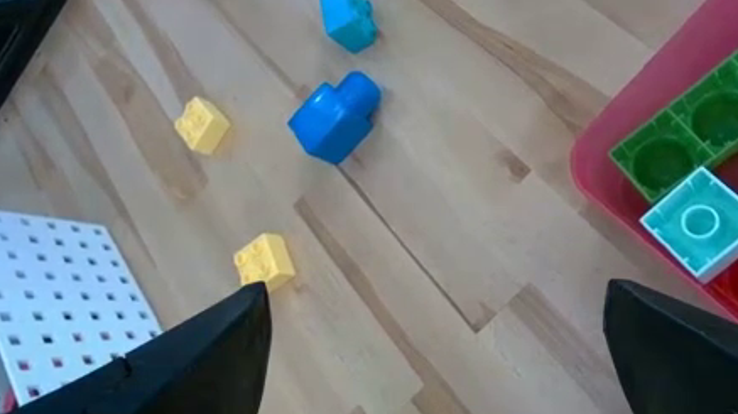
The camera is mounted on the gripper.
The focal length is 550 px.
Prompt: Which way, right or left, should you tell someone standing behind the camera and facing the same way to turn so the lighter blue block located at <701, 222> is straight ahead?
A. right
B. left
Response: A.

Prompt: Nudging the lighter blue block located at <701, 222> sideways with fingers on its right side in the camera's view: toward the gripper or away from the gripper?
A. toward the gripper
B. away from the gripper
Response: A.

